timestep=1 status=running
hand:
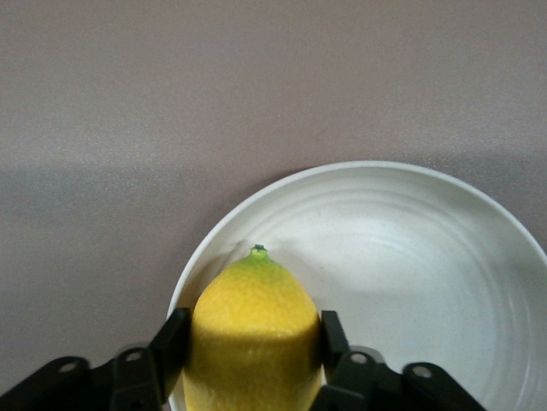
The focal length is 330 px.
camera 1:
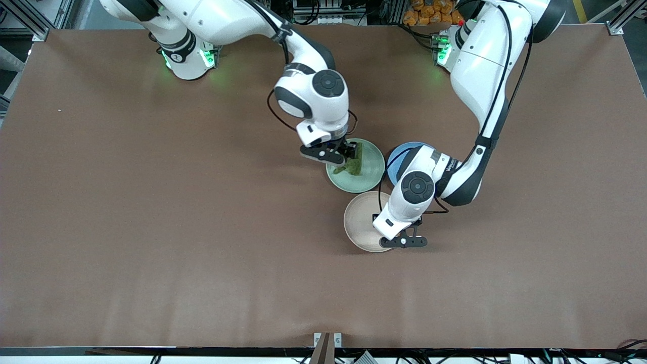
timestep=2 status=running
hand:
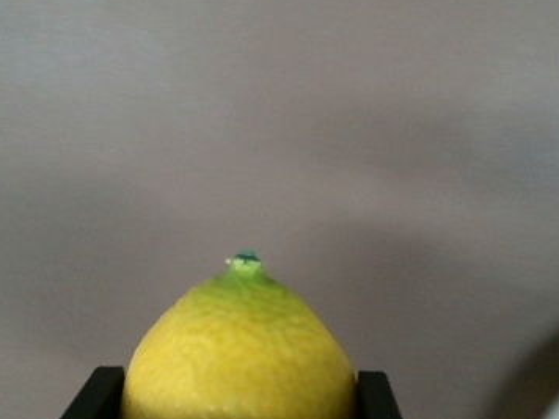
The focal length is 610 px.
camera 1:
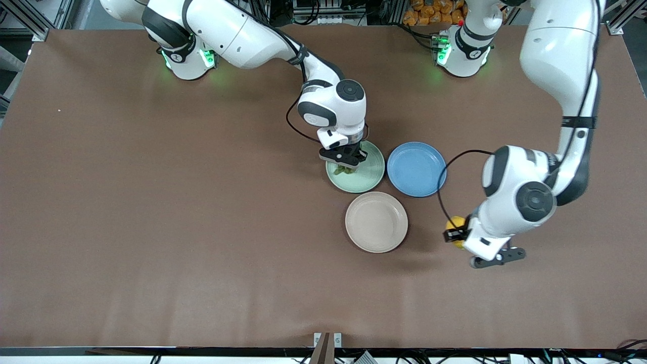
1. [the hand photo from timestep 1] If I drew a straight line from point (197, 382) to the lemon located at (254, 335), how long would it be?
Just about 30 millimetres.
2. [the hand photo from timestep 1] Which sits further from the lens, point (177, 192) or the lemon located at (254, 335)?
It's point (177, 192).
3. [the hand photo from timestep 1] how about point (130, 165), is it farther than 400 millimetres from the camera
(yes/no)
No.
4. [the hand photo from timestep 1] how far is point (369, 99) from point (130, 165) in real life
135 millimetres or so.
